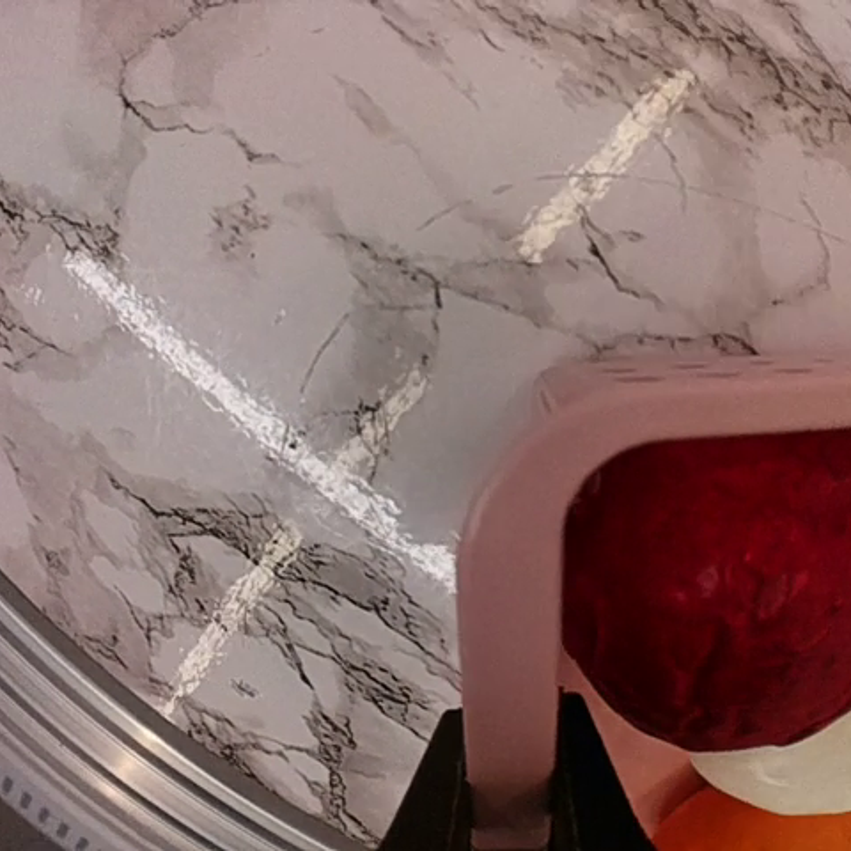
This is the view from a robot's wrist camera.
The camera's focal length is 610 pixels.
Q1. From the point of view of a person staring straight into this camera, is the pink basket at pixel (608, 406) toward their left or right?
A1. left

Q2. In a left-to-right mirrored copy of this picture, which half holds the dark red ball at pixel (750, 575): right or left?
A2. left

